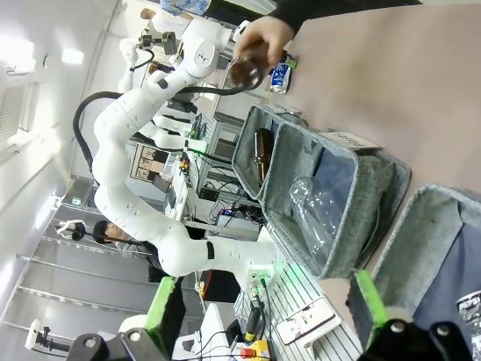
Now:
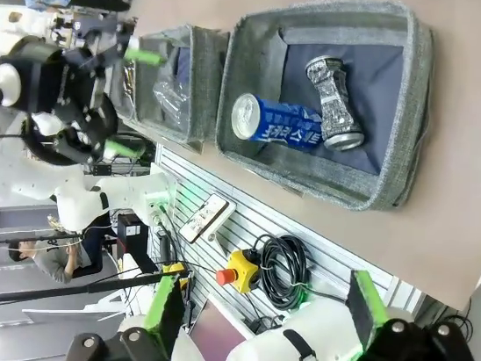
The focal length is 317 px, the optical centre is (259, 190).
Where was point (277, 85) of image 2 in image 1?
[438, 261]
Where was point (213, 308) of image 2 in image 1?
out of view
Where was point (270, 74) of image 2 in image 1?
[434, 246]
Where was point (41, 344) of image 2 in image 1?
[97, 330]
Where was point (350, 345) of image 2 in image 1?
out of view
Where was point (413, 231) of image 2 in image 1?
out of view
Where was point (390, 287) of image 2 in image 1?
out of view
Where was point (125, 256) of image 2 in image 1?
[211, 306]
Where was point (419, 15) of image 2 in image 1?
out of view
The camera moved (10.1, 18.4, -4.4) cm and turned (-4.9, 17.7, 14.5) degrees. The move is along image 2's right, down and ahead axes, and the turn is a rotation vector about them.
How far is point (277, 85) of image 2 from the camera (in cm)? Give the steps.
Match in image 1: (438, 261)
Lens distortion: too large to triangulate
Depth by eye ≈ 48.7 cm
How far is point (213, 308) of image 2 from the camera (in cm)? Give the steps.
Match in image 1: out of view, so can't triangulate
Depth by eye ≈ 81.6 cm
